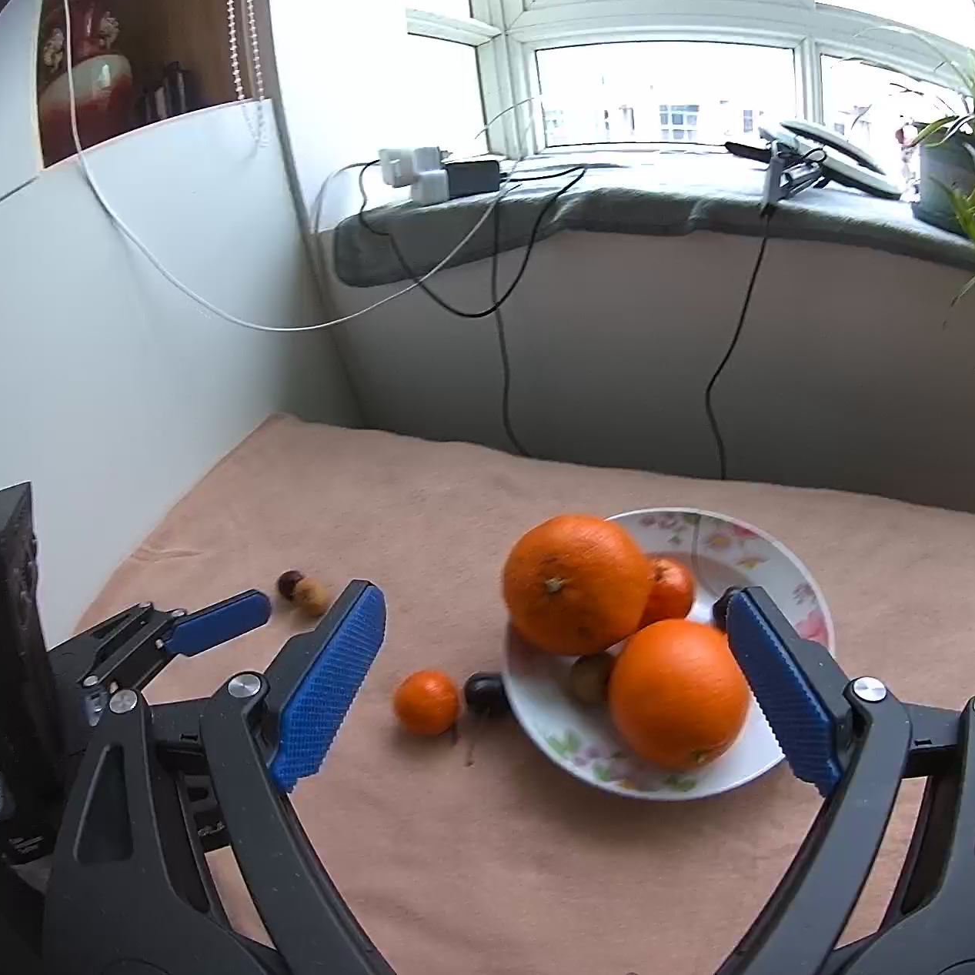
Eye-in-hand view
**Question:** Which has the larger distance to the camera, the large orange located at 576,577 or the white flowered plate located at 726,552?
**Answer:** That's the white flowered plate.

**Question:** Would you mind estimating how wide the large orange located at 576,577 is? Answer in centimeters.
**Answer:** Close to 7.3 centimeters.

